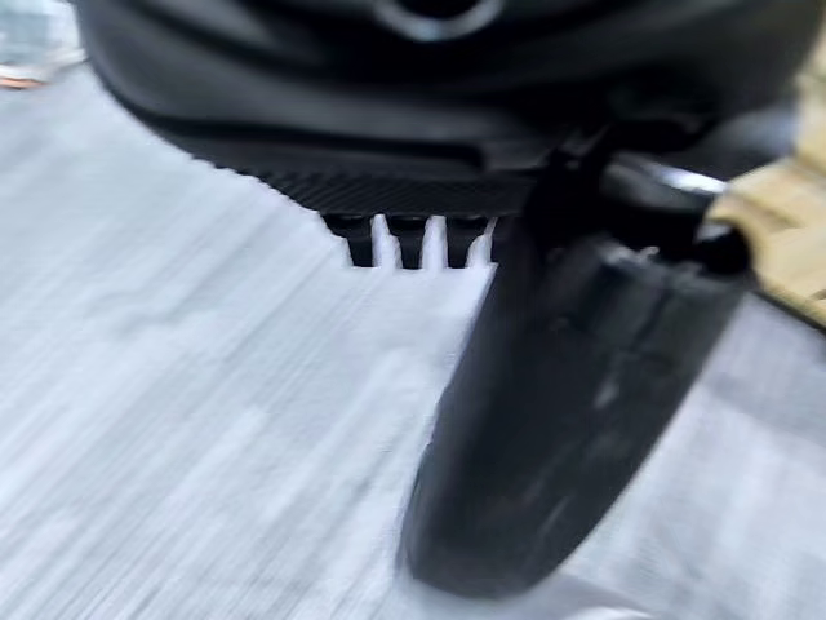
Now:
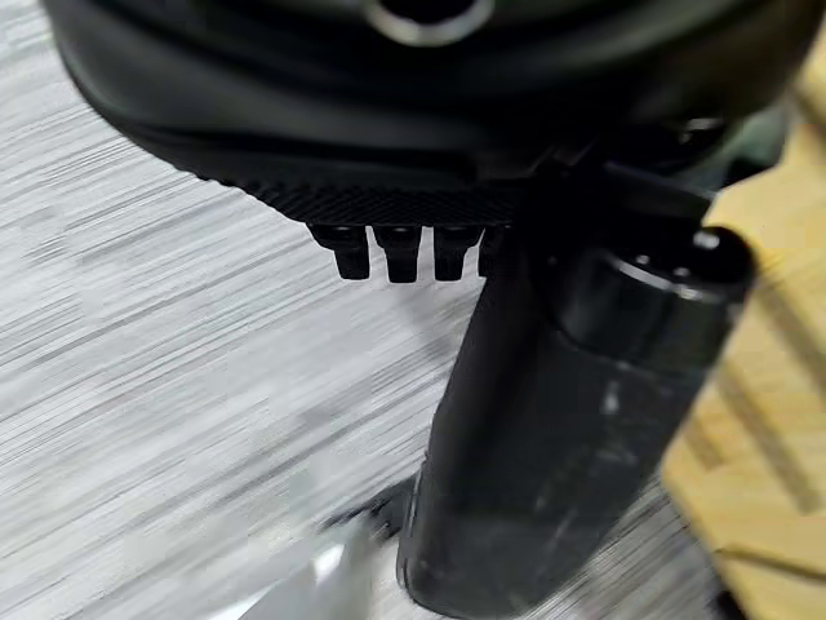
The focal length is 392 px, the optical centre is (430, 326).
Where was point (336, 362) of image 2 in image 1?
[449, 305]
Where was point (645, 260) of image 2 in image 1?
on the gripper
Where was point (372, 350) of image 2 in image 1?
[473, 285]
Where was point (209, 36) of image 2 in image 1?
on the gripper
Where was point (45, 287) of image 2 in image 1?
[166, 344]
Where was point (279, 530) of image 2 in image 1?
hidden
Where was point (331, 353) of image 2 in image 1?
[441, 300]
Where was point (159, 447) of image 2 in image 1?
[341, 429]
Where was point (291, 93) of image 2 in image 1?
on the gripper
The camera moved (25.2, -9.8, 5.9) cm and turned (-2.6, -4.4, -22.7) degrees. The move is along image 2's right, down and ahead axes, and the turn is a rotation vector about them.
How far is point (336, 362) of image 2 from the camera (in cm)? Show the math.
In image 1: (449, 305)
Lens distortion: small
Without the rotation = (449, 305) rotated by (2.6, 4.4, 22.7) degrees = (489, 302)
Disparity in x = 489 - 336 = 153 px
Pixels from centre = 489 - 430 = 59 px
Depth = (focal length × move right - pixels from centre × move ahead) / disparity = (392 × 25.2 - 59 × 5.9) / 153 = (9878.4 - 348.1) / 153 = 9530.3 / 153 = 62.3 cm
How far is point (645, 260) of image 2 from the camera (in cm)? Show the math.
In image 1: it moves with the camera, so can't triangulate
Depth ≈ 4.6 cm
